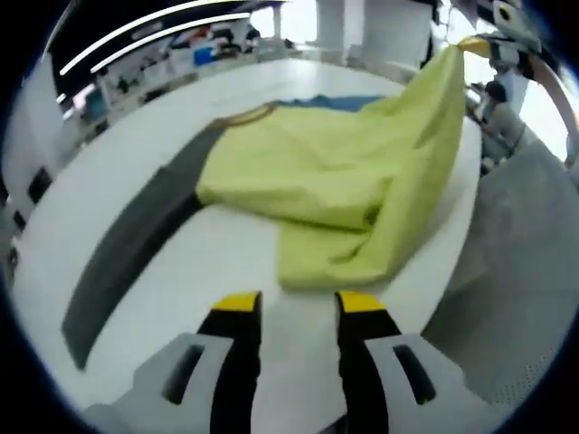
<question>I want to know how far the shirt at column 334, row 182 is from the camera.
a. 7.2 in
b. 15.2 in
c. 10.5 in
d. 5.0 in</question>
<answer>a.</answer>
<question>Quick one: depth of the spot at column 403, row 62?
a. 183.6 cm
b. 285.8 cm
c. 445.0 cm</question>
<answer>b.</answer>
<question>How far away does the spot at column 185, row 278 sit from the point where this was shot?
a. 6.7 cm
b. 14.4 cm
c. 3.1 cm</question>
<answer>b.</answer>
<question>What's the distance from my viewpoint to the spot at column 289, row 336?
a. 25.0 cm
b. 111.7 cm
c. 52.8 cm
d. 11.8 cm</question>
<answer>d.</answer>
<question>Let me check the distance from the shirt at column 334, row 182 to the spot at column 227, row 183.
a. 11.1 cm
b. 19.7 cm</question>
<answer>a.</answer>
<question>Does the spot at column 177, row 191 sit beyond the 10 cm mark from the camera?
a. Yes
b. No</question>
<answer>a.</answer>
